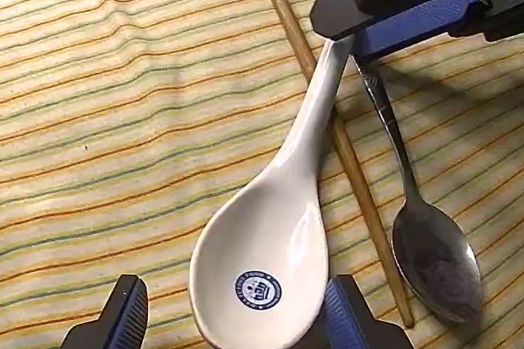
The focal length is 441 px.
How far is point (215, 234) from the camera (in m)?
0.133
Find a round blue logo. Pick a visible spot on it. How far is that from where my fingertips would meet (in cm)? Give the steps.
Where the fingertips would meet: pixel (236, 286), depth ≈ 13.1 cm
Round blue logo: pixel (257, 290), depth ≈ 12.9 cm
Forward = object depth - fingertip depth = 12.9 - 13.1 = -0.2 cm
Right of the fingertips ≈ 0.6 cm
Down from the fingertips ≈ 0.1 cm
Distance = √(forward² + right² + down²) = √((-0.2)² + 0.6² + 0.1²) = 0.6 cm
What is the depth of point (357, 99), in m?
0.177
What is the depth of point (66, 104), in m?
0.164
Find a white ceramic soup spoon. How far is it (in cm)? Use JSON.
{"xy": [270, 240], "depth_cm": 14.0}
